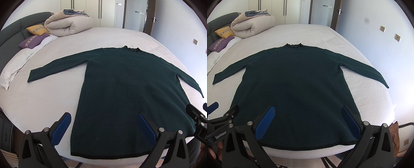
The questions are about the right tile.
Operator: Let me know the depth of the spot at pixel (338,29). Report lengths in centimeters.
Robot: Roughly 155.1 cm.
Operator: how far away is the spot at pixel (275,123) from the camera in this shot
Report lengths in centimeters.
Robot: Roughly 20.7 cm.
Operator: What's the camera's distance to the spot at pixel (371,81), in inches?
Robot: Approximately 15.0 in.
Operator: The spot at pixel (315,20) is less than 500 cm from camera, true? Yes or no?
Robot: yes
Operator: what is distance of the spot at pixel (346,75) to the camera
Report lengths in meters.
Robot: Somewhere near 0.376 m.
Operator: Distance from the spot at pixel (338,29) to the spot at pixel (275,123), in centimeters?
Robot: Around 217.4 cm.
